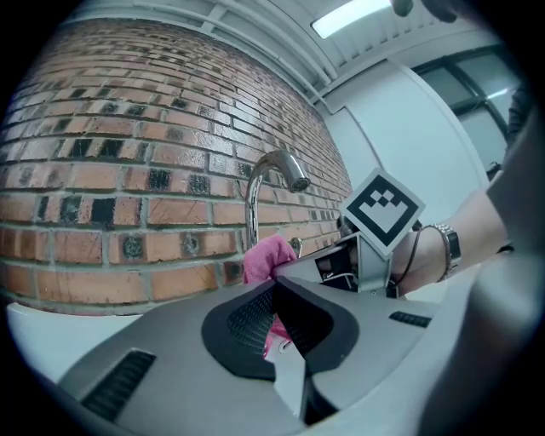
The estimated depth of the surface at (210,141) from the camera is 11.1 in.
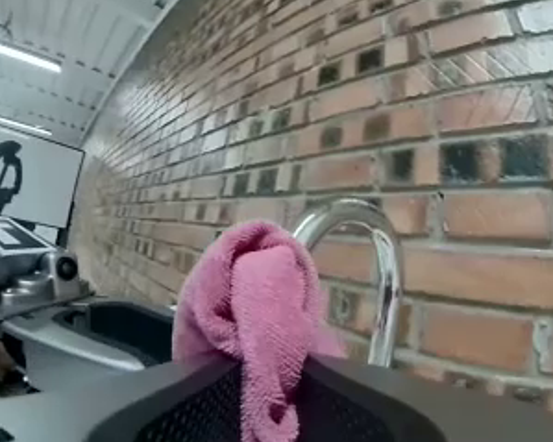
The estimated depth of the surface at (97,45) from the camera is 96.0 in.
